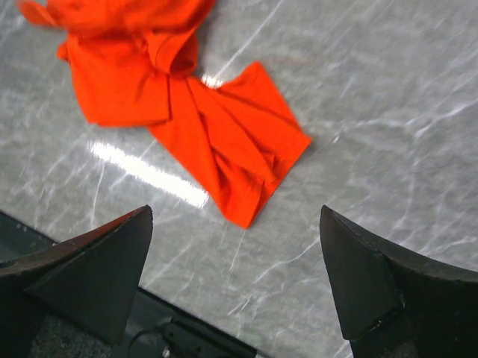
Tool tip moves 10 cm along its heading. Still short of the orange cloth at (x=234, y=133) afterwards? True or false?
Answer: true
